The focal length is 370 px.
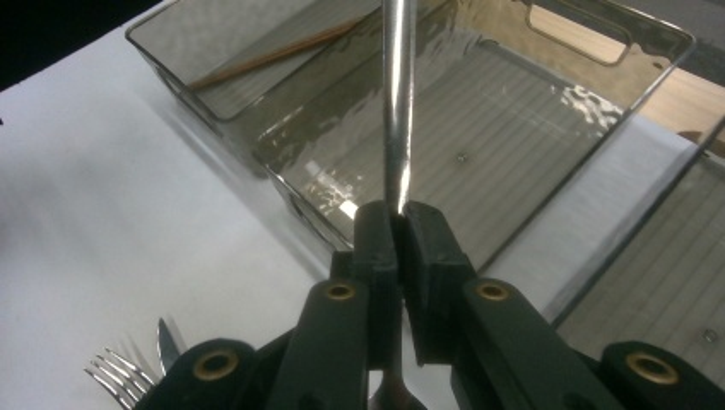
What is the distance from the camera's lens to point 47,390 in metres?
0.25

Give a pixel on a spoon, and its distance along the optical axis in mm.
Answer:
[395, 103], 86 mm

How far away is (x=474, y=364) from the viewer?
0.07 metres

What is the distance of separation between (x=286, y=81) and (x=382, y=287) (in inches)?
8.59

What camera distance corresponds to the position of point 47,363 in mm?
259

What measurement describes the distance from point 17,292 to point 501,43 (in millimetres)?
467

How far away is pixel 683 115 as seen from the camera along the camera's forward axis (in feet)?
1.01

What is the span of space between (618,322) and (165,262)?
0.32 meters

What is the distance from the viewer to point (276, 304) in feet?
0.87

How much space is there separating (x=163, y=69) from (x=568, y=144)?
1.059 feet

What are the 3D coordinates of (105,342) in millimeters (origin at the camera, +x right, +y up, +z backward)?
(-183, -98, -262)

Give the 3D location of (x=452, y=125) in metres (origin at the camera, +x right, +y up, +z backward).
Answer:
(0.078, 0.069, -0.320)

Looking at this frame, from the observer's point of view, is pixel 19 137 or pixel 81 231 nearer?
pixel 81 231

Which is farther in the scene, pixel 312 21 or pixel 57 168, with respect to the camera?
pixel 312 21

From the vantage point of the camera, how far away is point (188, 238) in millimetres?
296

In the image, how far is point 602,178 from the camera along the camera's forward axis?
285 mm

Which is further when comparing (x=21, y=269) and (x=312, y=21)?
(x=312, y=21)

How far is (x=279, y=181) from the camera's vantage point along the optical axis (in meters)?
0.23
